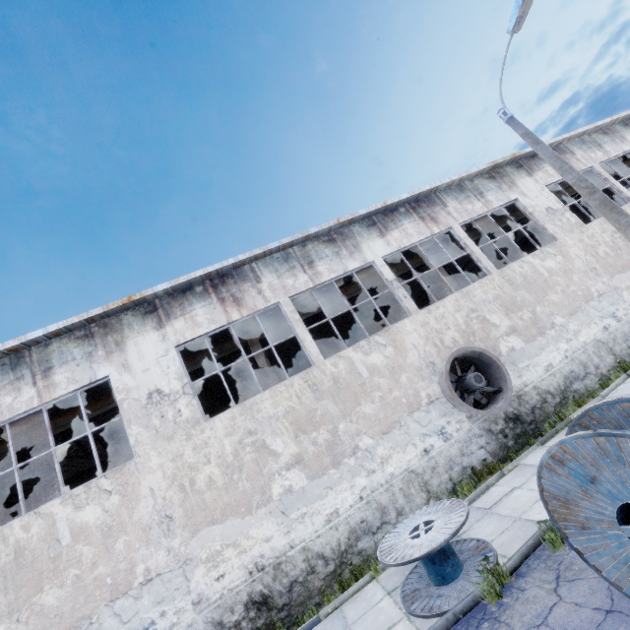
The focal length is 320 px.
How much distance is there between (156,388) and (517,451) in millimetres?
11318

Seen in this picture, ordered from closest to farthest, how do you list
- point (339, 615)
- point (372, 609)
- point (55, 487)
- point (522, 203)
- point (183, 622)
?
point (372, 609), point (339, 615), point (183, 622), point (522, 203), point (55, 487)

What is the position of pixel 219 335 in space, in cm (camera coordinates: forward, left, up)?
(1588, 484, -102)

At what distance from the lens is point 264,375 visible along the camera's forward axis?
42.8ft

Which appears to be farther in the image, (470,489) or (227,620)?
(470,489)

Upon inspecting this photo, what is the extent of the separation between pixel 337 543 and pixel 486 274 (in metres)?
11.0

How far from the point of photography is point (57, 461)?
28.2 ft

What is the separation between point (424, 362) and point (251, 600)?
26.7 feet

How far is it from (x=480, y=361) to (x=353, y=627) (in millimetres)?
8227

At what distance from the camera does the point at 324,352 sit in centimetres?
2980

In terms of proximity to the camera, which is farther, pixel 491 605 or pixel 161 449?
pixel 161 449

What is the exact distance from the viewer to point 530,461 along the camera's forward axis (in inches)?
344

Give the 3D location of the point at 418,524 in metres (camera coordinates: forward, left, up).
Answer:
(6.74, -2.22, -4.47)

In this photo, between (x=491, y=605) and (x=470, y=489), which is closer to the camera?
(x=491, y=605)

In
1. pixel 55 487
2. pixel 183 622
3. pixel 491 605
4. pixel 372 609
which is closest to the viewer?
pixel 491 605

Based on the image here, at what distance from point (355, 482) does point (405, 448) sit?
1.81m

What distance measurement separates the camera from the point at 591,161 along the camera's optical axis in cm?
1644

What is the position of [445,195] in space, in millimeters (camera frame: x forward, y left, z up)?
(14266, -5907, 5416)

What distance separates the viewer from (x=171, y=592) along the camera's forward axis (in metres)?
7.60

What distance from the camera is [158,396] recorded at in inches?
371

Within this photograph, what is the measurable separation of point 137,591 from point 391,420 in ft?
25.5

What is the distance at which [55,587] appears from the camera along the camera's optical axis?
7.42m

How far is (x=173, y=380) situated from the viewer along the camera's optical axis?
966 cm
